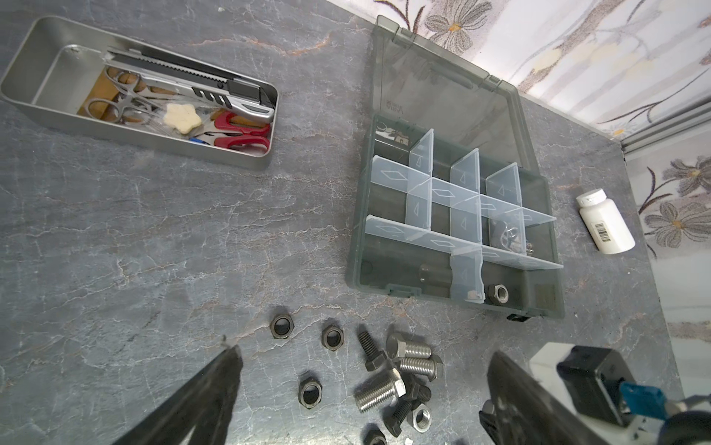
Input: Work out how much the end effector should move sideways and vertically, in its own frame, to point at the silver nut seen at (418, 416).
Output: 6.2cm to the right and 21.2cm down
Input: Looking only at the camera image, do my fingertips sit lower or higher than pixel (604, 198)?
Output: lower
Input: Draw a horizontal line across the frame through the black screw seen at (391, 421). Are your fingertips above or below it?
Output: above
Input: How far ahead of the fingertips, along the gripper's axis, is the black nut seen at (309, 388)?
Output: about 8.2cm
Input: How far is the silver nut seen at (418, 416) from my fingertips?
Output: about 23.8cm
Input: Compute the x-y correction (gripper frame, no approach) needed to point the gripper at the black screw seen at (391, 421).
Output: 3.0cm to the right and 19.3cm down
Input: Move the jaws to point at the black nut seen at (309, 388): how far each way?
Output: 5.0cm to the left and 15.4cm down
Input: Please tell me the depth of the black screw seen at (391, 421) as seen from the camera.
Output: about 24.9cm
